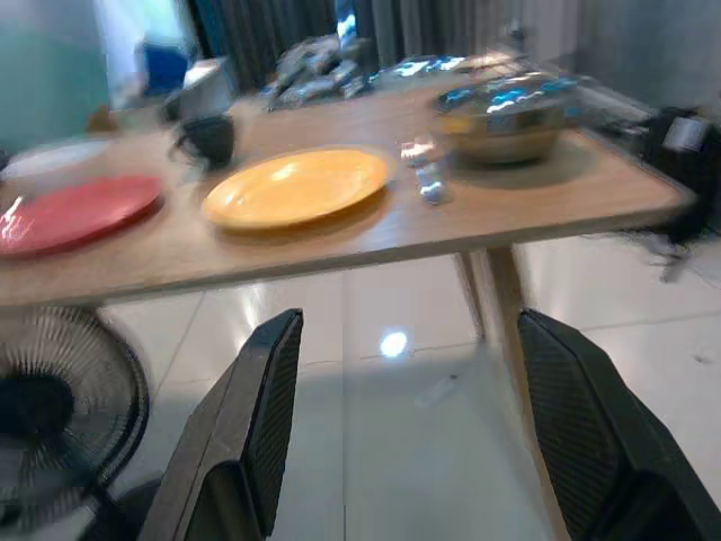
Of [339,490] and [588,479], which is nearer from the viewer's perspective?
[588,479]

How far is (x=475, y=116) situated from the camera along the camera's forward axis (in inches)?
18.10

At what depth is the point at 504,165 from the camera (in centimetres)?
49.1

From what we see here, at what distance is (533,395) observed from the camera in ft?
0.319

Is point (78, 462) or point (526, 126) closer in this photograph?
point (526, 126)

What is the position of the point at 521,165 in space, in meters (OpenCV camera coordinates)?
(0.168, -0.106, 0.480)

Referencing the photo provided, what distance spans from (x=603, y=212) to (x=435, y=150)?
0.223 metres

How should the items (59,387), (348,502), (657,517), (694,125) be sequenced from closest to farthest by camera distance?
(657,517) → (59,387) → (348,502) → (694,125)

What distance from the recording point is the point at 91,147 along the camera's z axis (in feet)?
2.463

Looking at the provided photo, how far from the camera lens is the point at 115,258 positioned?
0.464 m

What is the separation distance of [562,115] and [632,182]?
0.308 feet

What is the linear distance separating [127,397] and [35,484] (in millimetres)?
162

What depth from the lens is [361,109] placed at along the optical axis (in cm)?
83.0

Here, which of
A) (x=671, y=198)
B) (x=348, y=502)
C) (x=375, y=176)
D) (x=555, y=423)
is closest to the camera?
(x=555, y=423)

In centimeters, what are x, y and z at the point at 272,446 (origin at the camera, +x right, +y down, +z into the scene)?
(-1.5, 3.0, 7.5)

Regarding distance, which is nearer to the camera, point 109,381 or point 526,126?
point 526,126

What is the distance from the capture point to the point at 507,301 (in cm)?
55.4

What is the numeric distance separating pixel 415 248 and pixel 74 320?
58.1 cm

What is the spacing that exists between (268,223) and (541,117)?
285 mm

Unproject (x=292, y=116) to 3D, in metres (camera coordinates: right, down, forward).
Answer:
(-0.133, -0.286, 0.879)

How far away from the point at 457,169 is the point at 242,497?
0.473 metres

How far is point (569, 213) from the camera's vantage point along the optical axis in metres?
0.393

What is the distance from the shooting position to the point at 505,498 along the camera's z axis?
2.888 feet
